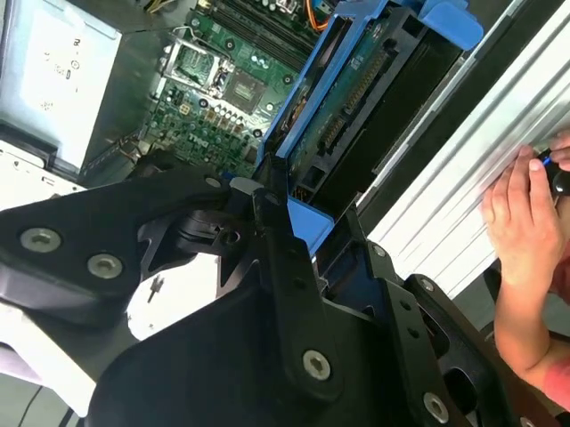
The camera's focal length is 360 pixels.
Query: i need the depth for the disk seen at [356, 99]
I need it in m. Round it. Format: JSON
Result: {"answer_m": 0.12}
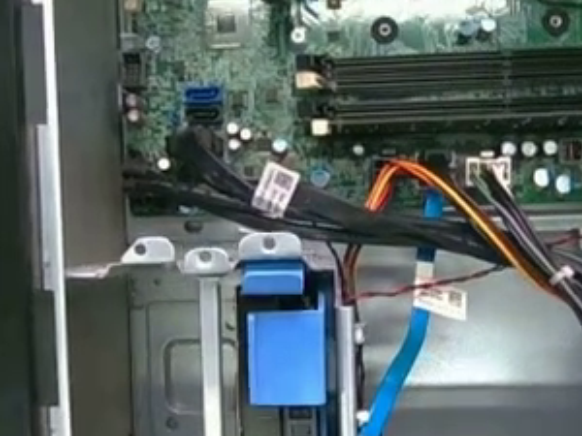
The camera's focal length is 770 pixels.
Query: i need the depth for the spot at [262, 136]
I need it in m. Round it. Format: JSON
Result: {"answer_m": 0.35}
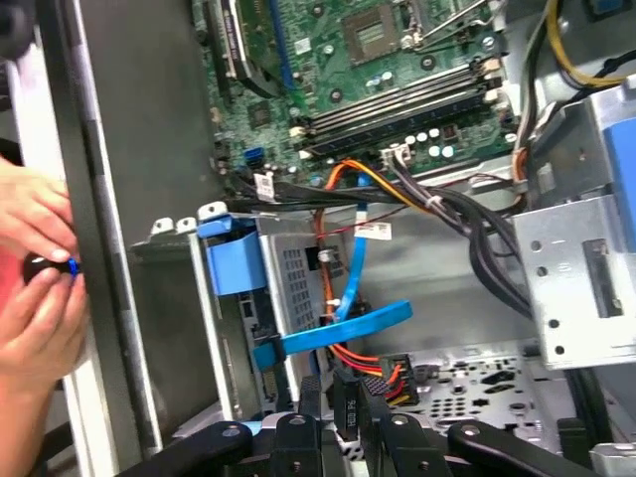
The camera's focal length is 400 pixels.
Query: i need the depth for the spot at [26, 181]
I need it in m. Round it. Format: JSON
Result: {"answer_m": 0.44}
